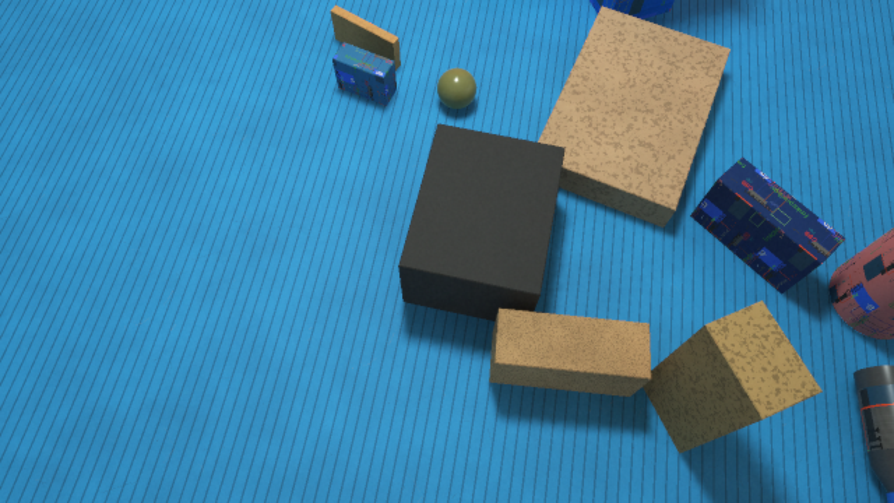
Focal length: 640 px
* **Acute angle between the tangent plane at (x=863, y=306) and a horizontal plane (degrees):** 90
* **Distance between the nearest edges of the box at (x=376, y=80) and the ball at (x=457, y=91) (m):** 0.042
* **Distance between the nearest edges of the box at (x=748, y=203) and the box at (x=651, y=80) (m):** 0.019
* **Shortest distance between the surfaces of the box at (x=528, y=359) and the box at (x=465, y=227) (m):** 0.006
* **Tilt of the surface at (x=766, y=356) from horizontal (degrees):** 0
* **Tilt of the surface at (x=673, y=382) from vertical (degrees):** 0
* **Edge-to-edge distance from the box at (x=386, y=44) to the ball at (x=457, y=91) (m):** 0.053
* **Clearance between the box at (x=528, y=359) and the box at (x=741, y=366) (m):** 0.008
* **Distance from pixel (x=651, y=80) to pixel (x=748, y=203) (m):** 0.163
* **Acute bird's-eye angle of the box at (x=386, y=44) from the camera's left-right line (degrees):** 33
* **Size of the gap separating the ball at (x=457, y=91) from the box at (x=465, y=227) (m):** 0.066
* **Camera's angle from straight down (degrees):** 25
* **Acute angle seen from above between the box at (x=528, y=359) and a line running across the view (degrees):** 6
